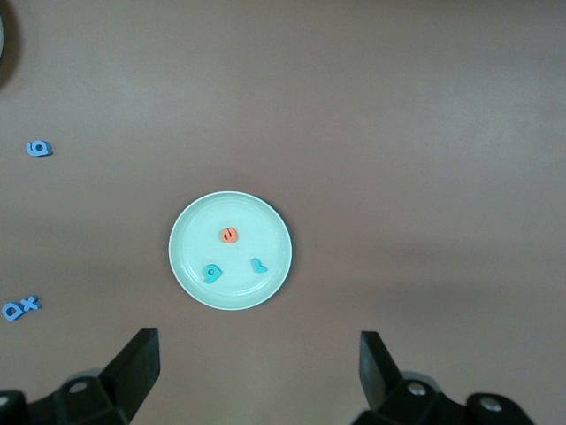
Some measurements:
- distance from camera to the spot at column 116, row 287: 590 mm
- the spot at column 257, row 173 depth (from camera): 557 mm
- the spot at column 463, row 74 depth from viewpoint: 530 mm
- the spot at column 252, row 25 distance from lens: 520 mm
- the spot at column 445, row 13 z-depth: 517 mm
